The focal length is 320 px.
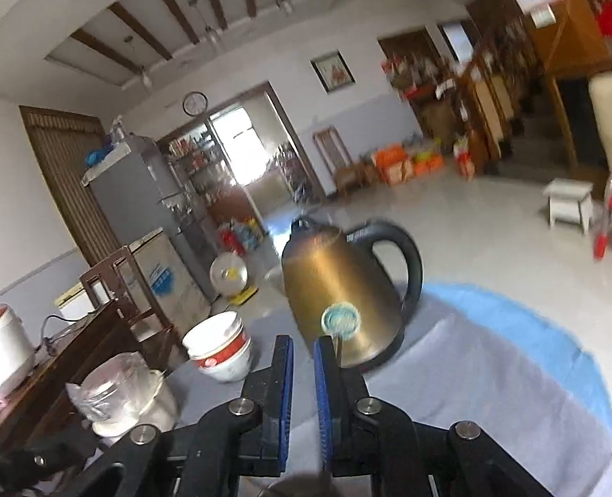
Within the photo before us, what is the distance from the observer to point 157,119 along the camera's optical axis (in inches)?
160.06

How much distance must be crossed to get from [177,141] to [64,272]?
2.989m

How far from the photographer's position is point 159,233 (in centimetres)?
241.7

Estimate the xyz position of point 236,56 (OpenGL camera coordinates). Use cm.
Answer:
(-98.9, 279.5, -396.4)

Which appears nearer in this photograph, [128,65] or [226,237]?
[128,65]

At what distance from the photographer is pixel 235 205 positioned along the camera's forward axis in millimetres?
4552

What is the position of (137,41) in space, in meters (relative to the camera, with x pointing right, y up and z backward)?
(-1.716, 2.170, -2.462)

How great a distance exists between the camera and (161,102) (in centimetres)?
399.7

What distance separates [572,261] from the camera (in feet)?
3.767

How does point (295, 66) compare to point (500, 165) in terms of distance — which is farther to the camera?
point (295, 66)

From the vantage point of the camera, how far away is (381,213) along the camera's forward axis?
3204 mm

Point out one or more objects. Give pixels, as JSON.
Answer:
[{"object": "thin utensil", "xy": [337, 345]}]

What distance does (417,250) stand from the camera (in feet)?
1.473

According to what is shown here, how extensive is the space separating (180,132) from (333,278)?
4.528m

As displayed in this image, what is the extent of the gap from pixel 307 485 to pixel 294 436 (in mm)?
174

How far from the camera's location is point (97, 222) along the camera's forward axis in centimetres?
253.9

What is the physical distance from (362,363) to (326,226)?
0.201m

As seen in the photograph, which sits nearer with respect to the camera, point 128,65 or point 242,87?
point 128,65
